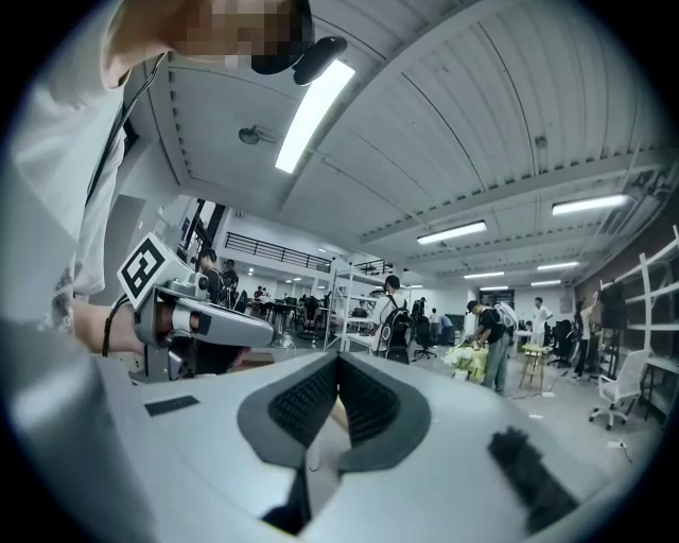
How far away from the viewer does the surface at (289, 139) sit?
~3.6ft
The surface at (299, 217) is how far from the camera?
~10.5ft
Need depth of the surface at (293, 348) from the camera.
~9.2ft
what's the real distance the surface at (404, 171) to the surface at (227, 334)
~7.4ft
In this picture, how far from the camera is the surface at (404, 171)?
~5.7ft
